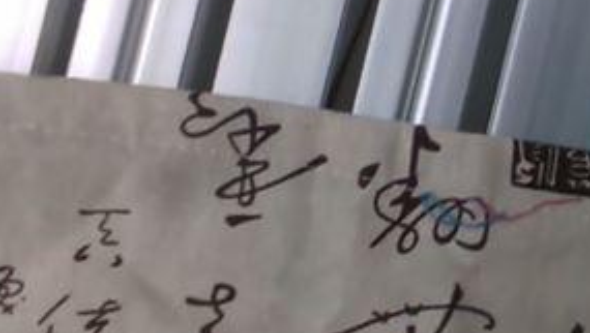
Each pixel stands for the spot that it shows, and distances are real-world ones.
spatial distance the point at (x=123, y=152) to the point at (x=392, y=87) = 7.5 centimetres
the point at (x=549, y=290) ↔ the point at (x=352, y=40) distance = 9.0 centimetres
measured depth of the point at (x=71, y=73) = 27.1 centimetres
